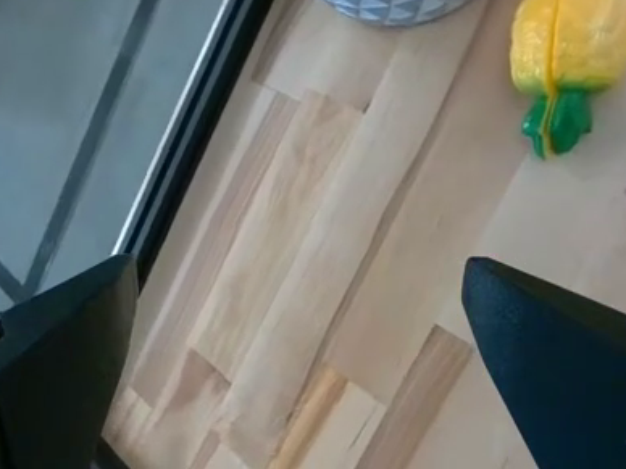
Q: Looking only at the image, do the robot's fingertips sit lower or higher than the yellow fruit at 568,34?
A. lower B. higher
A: A. lower
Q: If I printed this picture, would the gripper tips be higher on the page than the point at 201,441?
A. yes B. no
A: A. yes
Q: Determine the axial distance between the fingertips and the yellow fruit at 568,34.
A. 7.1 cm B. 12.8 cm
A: B. 12.8 cm
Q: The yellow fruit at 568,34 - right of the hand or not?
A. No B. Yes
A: B. Yes
